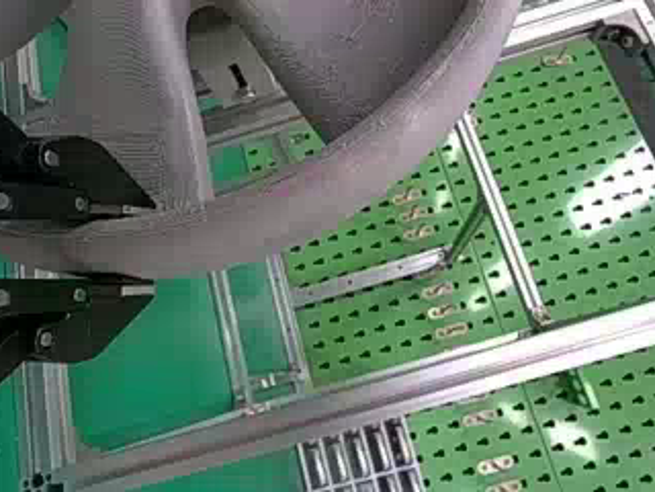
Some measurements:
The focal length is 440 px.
[request] Nearer to camera: the surface at (398, 212), or the surface at (234, 445)? Reply in plain English.
[reply] The surface at (234, 445), by the look of it.
[request] Measured from the camera, is the surface at (101, 458) farther than the surface at (355, 277)? Answer yes or no.
[reply] No.
[request] How far does the surface at (527, 240) lie from the point of view of this shot (centimeters)? Round it. Reply in plain English.
[reply] Its depth is about 107 centimetres.
